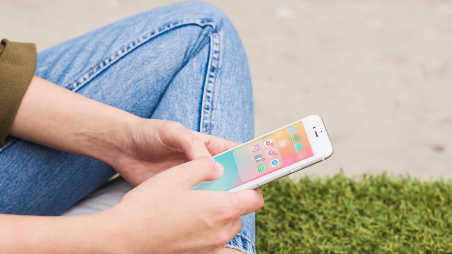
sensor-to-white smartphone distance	47.8 cm
